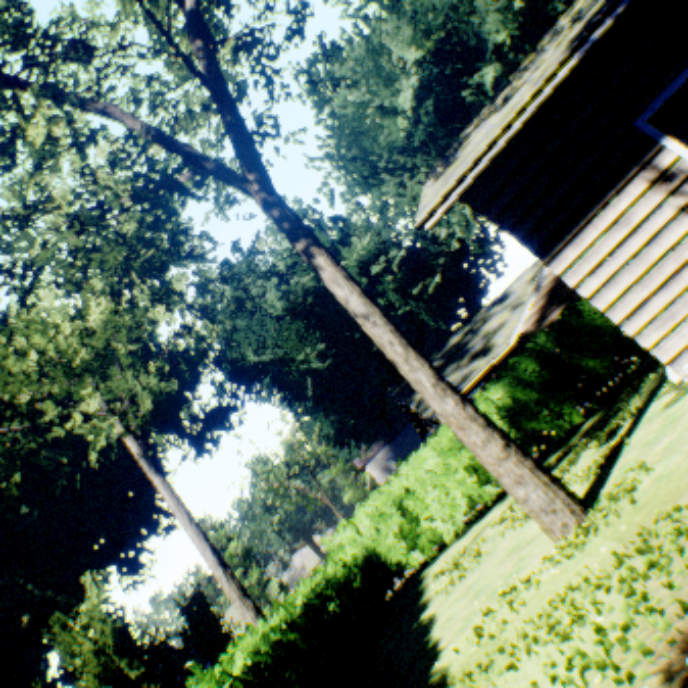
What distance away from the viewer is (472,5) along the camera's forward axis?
91.9ft

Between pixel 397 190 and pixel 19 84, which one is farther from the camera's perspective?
pixel 397 190

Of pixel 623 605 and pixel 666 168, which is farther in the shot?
pixel 666 168

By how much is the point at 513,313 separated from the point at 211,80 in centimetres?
1943

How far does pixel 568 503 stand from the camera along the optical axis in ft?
40.6

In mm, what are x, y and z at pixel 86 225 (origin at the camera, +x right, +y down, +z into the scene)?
(-5345, -2465, 12721)

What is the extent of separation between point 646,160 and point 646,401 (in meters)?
10.0

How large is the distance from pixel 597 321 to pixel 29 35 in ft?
62.3

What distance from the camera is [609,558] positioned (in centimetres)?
949

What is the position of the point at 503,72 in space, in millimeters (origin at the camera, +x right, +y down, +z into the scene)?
(6714, -11770, 28024)

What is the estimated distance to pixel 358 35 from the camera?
3597 centimetres

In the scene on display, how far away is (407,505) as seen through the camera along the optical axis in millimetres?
24486

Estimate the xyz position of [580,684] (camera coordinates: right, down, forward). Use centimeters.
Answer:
(211, 308, 698)

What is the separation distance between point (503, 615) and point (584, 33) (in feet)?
28.0

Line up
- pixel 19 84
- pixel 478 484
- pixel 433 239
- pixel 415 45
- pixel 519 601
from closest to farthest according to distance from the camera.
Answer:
pixel 519 601, pixel 19 84, pixel 478 484, pixel 415 45, pixel 433 239

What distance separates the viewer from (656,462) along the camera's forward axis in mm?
11752

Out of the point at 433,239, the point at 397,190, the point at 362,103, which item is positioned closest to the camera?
the point at 362,103

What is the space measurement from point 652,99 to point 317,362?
4305 centimetres

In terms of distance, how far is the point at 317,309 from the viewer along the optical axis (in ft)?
183

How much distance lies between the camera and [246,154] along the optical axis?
14.0 m

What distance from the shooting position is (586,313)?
22764mm

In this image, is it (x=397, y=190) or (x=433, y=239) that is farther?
(x=433, y=239)

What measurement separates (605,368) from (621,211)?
1435cm
